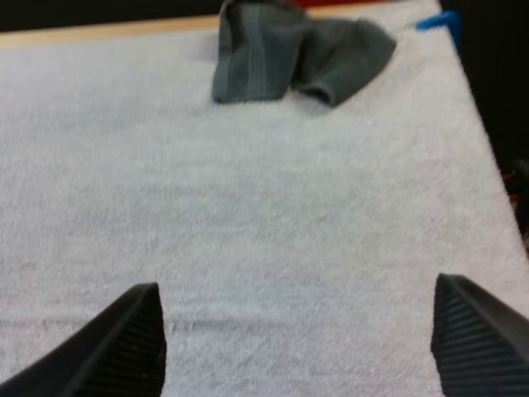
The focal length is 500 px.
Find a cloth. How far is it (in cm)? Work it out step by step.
Location: (273, 49)
Opposite edges: (219, 50), (390, 55)
Span in pixels = sqrt((390 - 219)^2 + (55 - 50)^2) = 171 px
Real span: about 19.9 cm
Depth = focal length * real span / span in pixels = 500 * 19.9 / 171 = 58.2 cm
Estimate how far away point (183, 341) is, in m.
0.36
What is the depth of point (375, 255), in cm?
39.2
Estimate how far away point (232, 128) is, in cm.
52.0
